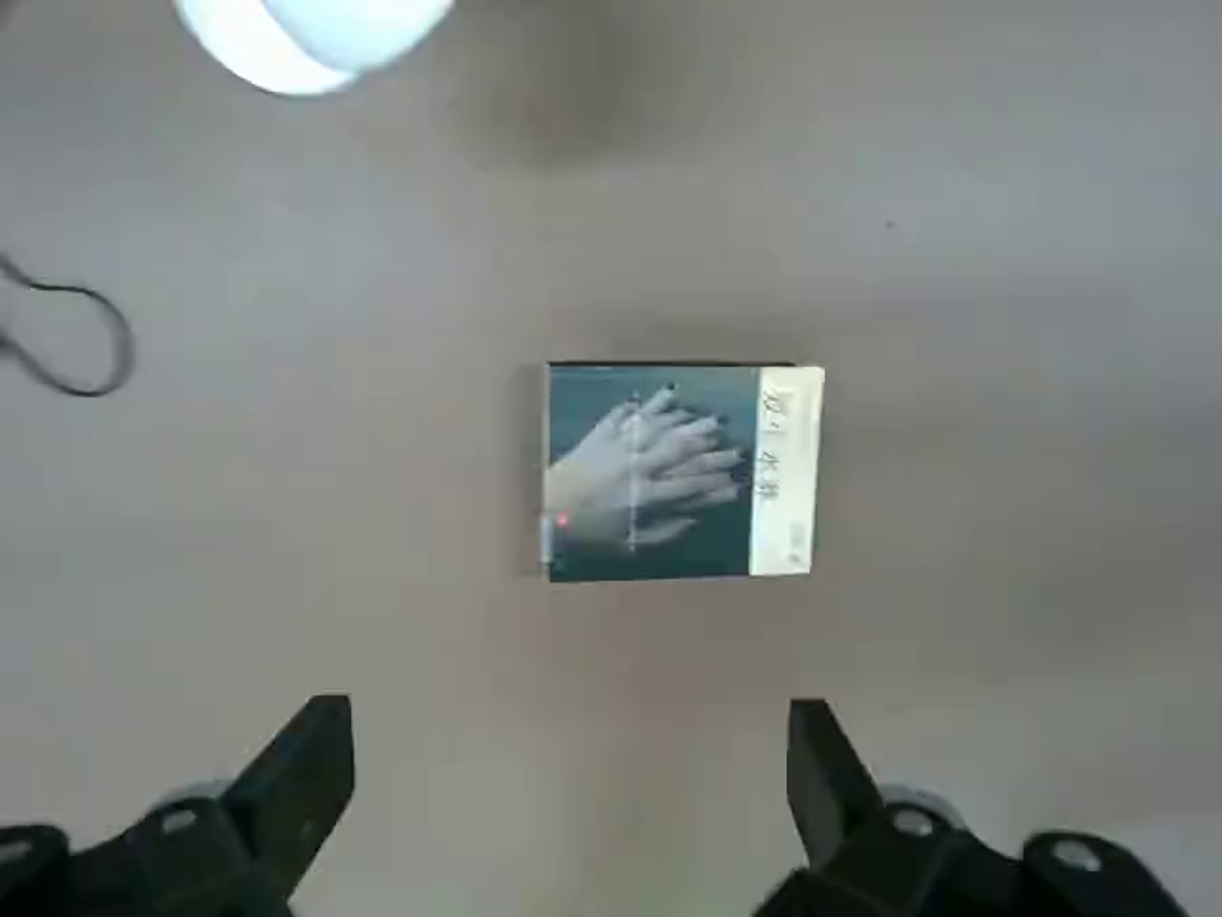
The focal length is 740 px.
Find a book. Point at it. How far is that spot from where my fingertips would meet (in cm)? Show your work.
Where the fingertips would meet: pixel (575, 709), depth ≈ 15.6 cm
Book: pixel (680, 467), depth ≈ 55.6 cm
Ahead = object depth - fingertip depth = 55.6 - 15.6 = 40.0 cm
Right of the fingertips ≈ 5.8 cm
Down from the fingertips ≈ -5.2 cm
Total distance = √(ahead² + right² + down²) = √(40.0² + 5.8² + (-5.2)²) = 40.8 cm
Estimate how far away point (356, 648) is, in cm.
59.0
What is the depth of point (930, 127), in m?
0.534
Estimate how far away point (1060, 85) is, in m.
0.535
